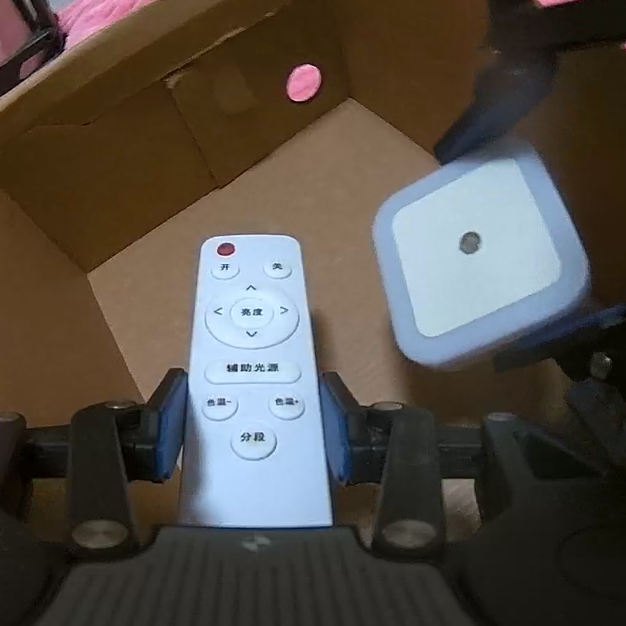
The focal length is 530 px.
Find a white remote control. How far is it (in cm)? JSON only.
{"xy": [255, 468], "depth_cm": 13.4}
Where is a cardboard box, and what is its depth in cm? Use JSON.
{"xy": [164, 136], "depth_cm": 27.8}
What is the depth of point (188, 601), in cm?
4.9
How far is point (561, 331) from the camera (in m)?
0.131
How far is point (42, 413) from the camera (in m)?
0.149
